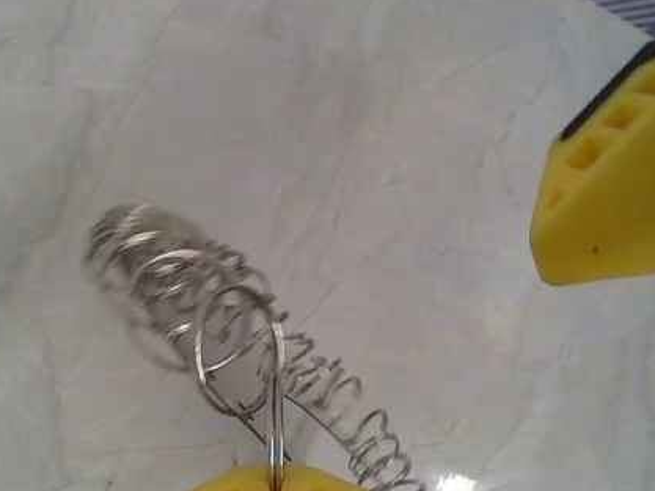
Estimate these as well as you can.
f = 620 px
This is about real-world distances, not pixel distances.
Straight-line distance, the spot at (594, 422) to the spot at (522, 316): seven centimetres.
Looking through the camera, the spot at (487, 490) is about thirty centimetres away.
The spot at (594, 422) sits thirty-four centimetres from the camera.
The picture puts the spot at (603, 394) at a depth of thirty-five centimetres.
The spot at (74, 54) appears at a camera distance of thirty-three centimetres.
Seen from the camera, the spot at (410, 253) lies at a depth of thirty-five centimetres.
The vector from the spot at (603, 394) to the spot at (74, 54) has a length of thirty-five centimetres.
